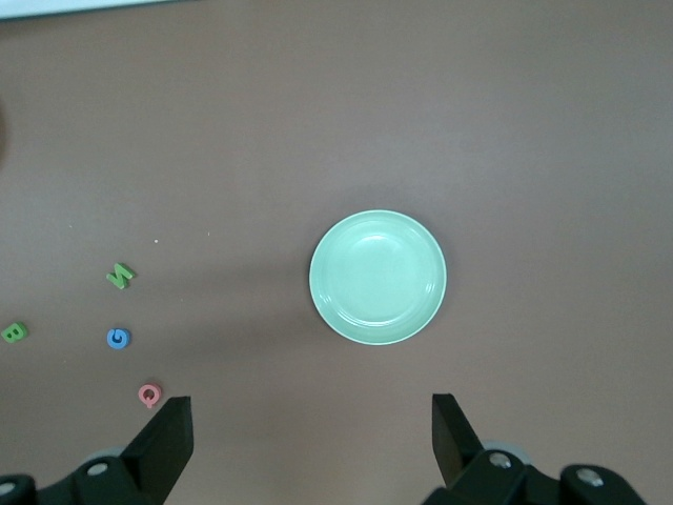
**Question:** Tell me how far into the scene pixel (532, 168) sits, measured from the camera. [centimetres] Round it. Return JSON.
**Answer:** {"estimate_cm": 60}

**Question:** What's the depth to pixel (269, 381) (centimetres)? Round it. Return JSON.
**Answer:** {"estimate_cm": 63}

**Question:** Depth ordering question: pixel (138, 270) in front of pixel (488, 472) relative to the camera? Return JSON.
**Answer:** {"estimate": false}

**Question:** I want to know how far pixel (396, 344) is from the camera. [centimetres] Round it. Return JSON.
**Answer:** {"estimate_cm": 62}

**Question:** I'm wondering how far pixel (269, 381) is from pixel (396, 344). [centimetres] Round it. Return JSON.
**Answer:** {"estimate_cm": 21}

**Question:** Compute the depth of pixel (76, 65) in camera coordinates. [centimetres] Round it. Return JSON.
**Answer:** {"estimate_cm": 59}

**Question:** How far from the camera would you say pixel (378, 298) is (centimetres)? Round it. Return JSON.
**Answer:** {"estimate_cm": 61}

